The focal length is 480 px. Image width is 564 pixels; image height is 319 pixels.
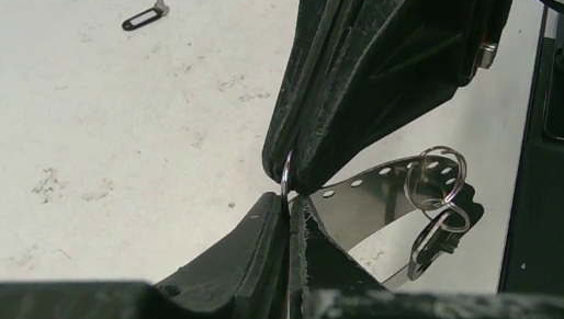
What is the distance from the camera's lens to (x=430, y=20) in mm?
151

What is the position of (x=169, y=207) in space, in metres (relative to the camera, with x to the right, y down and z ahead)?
(-0.086, 0.037, 0.369)

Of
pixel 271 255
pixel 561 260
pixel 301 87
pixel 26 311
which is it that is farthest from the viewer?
pixel 561 260

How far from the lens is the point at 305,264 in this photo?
8.8 centimetres

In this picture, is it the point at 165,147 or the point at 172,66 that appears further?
the point at 172,66

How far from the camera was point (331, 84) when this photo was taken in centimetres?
13.6

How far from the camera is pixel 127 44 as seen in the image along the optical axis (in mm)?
519

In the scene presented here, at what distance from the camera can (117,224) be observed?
366 mm

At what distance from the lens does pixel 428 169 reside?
0.525 feet

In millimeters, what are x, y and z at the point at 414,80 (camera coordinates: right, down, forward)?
(46, -27, 161)

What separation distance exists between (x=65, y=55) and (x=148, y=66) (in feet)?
0.340

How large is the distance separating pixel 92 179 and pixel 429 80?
0.314m

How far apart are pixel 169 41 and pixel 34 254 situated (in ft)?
0.855

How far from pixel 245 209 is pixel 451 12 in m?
0.240

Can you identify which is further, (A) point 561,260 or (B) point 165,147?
(B) point 165,147

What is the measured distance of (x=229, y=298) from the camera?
0.222 feet

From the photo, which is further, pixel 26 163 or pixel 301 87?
pixel 26 163

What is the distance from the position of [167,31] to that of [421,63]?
0.425 metres

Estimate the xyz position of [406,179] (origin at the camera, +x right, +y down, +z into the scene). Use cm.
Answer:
(4.2, 0.7, 15.8)

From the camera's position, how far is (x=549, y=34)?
453 mm

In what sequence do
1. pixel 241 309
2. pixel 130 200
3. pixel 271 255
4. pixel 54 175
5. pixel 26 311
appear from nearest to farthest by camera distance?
1. pixel 26 311
2. pixel 241 309
3. pixel 271 255
4. pixel 130 200
5. pixel 54 175

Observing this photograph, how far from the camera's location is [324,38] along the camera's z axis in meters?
0.140

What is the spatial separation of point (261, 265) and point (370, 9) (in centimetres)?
8.2
